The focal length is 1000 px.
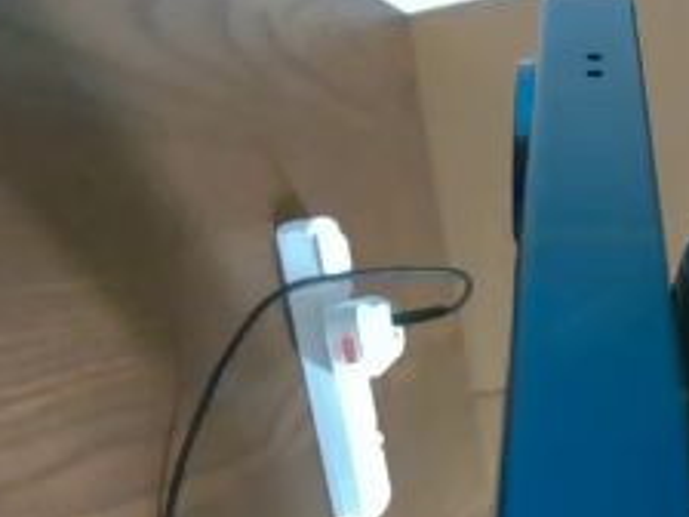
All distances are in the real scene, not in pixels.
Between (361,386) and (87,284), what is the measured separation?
0.26 metres

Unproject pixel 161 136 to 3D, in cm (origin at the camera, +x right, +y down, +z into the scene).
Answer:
(-9.1, -6.2, 56.6)

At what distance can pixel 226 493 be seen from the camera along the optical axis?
1.822 ft

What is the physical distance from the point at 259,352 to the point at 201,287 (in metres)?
0.07

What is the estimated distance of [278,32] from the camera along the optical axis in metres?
0.75

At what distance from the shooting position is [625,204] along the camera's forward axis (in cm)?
9.6

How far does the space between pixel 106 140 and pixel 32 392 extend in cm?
14.1

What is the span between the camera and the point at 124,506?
0.47m

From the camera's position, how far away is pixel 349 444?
2.209ft

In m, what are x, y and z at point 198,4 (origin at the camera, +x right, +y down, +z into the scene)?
(-0.081, -0.149, 0.642)

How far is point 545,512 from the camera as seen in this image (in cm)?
6.7

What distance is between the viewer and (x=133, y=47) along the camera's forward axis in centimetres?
55.8

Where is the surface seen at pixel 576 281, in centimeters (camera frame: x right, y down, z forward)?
(2.0, 0.2, 8.6)

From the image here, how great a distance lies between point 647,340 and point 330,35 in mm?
798

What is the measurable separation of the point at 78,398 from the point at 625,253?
0.40m

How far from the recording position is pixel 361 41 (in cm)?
93.3

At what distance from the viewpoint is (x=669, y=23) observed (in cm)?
96.9

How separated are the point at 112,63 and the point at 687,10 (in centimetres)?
63.5
